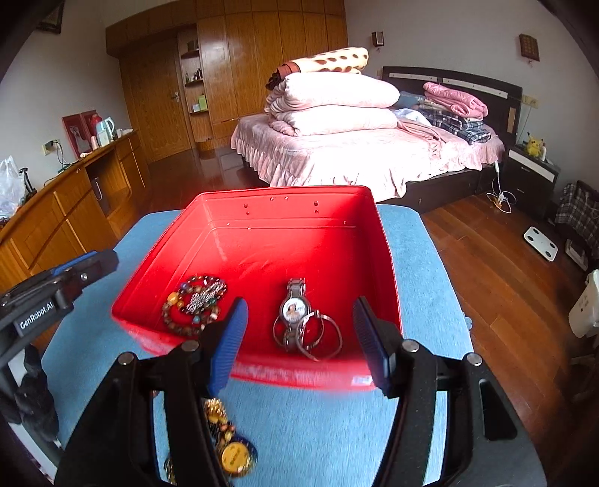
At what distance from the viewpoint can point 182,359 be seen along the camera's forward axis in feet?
0.21

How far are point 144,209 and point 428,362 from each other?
219.7 centimetres

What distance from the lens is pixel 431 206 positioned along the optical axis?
1.23 meters

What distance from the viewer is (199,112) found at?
273.1 centimetres

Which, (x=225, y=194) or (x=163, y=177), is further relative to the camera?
(x=163, y=177)

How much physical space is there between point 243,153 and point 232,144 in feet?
1.78

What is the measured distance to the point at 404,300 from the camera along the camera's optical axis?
8.91 inches

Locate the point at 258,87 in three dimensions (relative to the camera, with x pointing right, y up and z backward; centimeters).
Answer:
(-59.3, 224.5, -265.5)

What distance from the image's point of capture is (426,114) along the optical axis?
4.274ft

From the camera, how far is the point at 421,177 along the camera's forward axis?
103.5 cm

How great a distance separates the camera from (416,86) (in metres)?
1.94

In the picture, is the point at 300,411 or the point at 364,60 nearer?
the point at 300,411

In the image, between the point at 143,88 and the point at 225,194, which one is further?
the point at 143,88

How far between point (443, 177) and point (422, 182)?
0.20 meters

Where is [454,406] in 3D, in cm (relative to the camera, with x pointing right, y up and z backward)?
(5.1, -5.3, -4.9)

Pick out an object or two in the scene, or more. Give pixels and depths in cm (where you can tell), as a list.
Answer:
- gold pendant (236, 455)
- beaded strand (217, 416)
- bead bracelet (176, 311)
- silver chain (204, 298)
- silver watch (294, 311): 21.4 cm
- red tray (285, 225): 34.0 cm

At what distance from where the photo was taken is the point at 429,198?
1.16m
